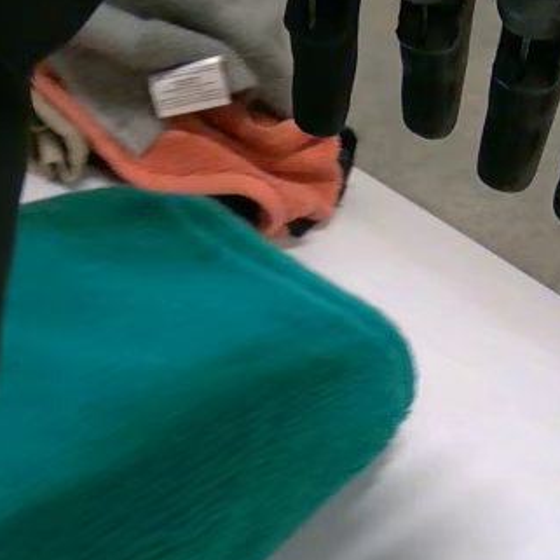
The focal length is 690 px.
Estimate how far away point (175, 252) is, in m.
0.265
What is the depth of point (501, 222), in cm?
68.2
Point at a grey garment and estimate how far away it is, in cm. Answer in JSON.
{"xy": [171, 16], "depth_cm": 41.7}
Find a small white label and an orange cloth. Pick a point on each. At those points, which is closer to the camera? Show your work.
Small white label: at (191, 88), depth ≈ 42.6 cm
Orange cloth: at (229, 149), depth ≈ 47.3 cm
Depths: 42.6 < 47.3
Answer: small white label
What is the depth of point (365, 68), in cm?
74.8
